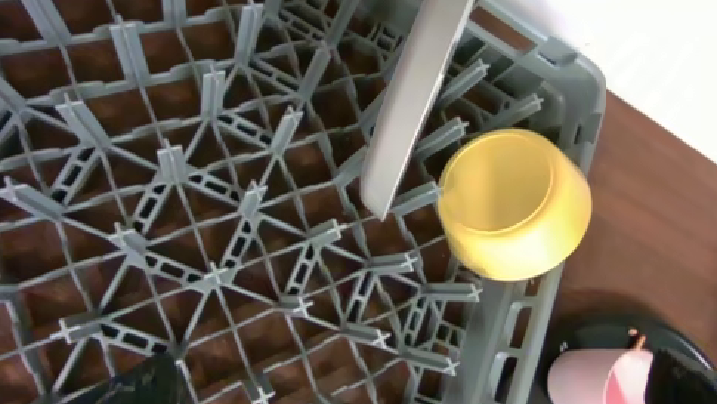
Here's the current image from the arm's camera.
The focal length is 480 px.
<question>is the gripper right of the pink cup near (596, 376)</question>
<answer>no</answer>
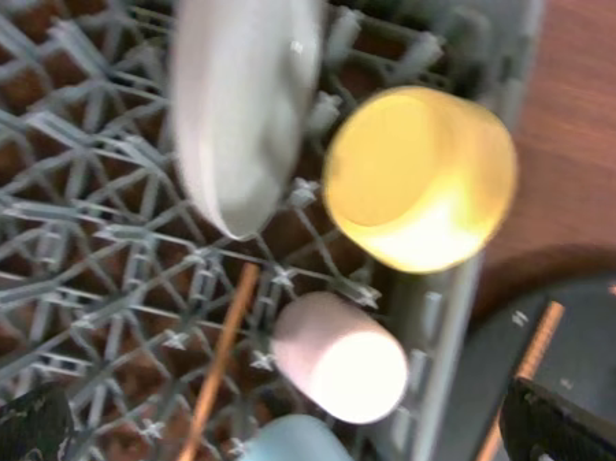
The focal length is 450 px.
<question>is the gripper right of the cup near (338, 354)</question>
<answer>no</answer>
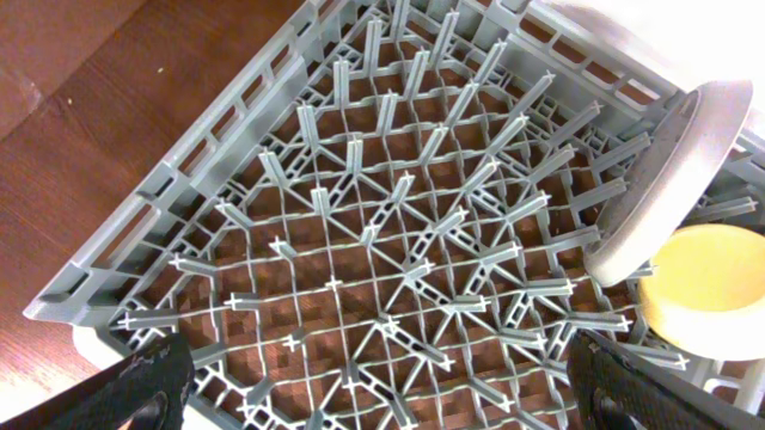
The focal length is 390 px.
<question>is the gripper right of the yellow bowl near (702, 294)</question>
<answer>no</answer>
